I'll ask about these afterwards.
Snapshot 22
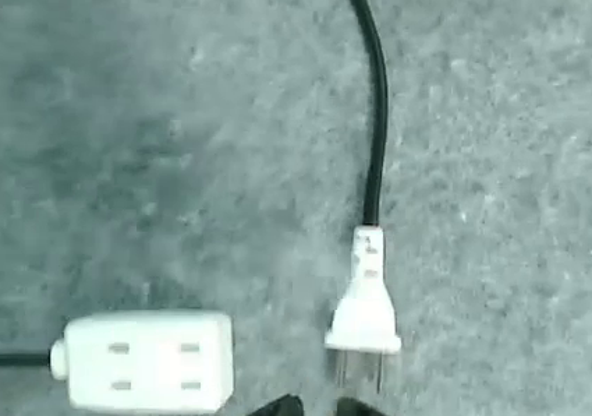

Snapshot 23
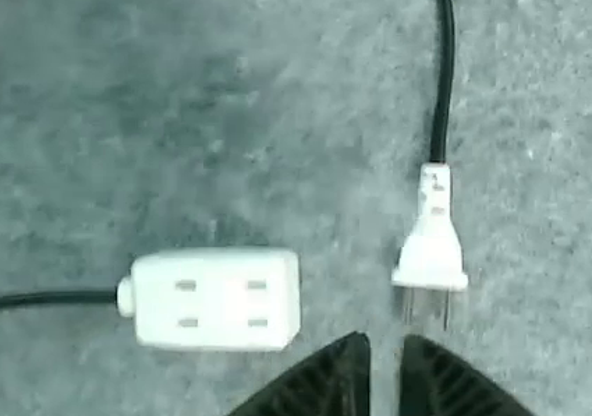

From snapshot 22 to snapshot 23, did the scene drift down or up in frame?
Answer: Up
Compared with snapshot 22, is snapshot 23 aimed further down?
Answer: Yes
